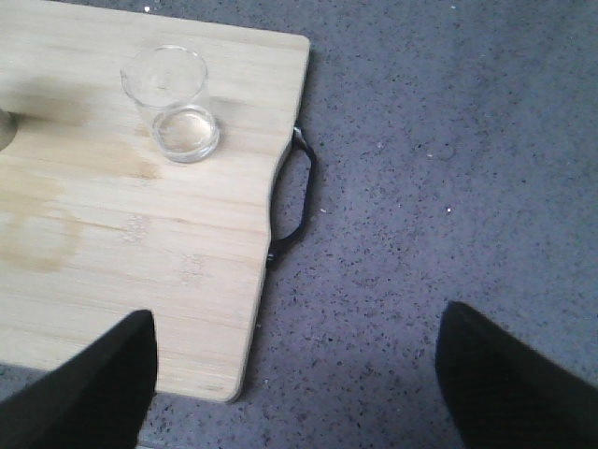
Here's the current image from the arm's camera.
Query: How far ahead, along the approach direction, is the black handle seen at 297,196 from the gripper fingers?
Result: About 0.208 m.
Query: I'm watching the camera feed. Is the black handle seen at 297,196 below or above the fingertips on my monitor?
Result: Above.
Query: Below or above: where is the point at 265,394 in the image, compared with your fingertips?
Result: Below.
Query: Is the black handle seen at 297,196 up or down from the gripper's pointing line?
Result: Down.
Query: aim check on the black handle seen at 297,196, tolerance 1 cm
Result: no
